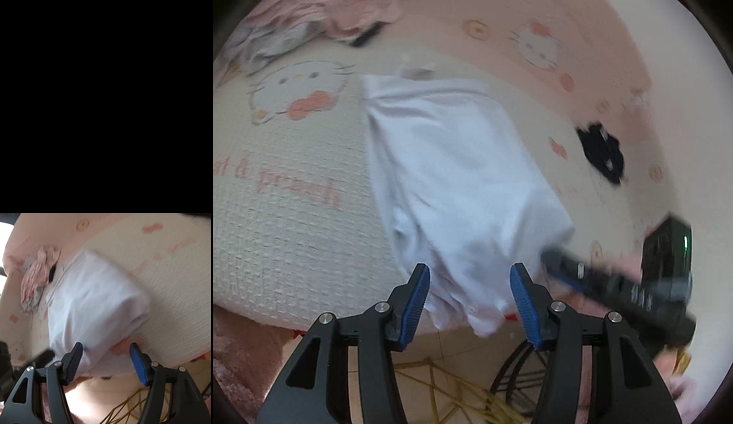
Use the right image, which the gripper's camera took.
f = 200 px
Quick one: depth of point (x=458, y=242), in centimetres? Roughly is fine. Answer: Around 14 centimetres.
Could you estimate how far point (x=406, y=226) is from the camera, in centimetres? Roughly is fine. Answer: About 15 centimetres from the camera.
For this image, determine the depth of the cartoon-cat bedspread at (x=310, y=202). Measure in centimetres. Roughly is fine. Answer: Its depth is about 12 centimetres.
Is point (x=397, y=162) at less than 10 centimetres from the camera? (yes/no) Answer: No.
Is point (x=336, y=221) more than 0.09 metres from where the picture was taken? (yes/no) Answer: Yes.
